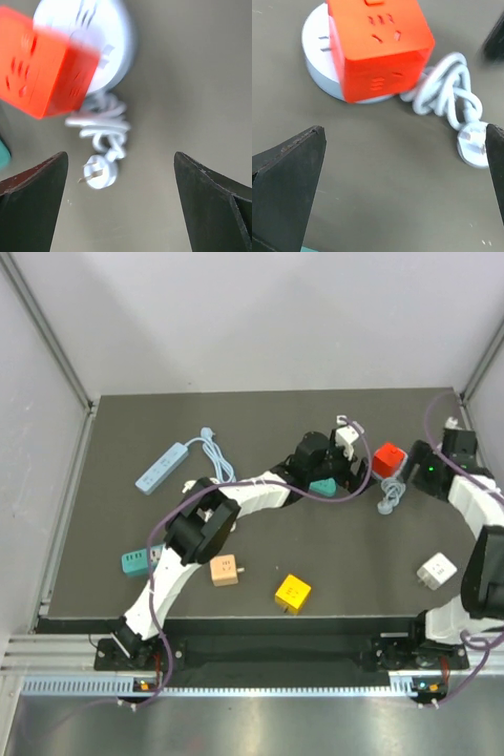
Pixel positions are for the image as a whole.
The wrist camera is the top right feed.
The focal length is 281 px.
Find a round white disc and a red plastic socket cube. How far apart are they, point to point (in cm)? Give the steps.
Round white disc: at (316, 49), depth: about 22.3 cm
Red plastic socket cube: at (377, 38), depth: about 17.2 cm
Difference across the image: about 5.3 cm
Depth difference = 22.3 - 17.2 = 5.1 cm
Total distance = sqrt(difference across the image^2 + depth difference^2) = sqrt(5.3^2 + 5.1^2) = 7.4 cm
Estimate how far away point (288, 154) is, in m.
0.10
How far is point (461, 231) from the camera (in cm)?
21.3
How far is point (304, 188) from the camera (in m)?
0.12
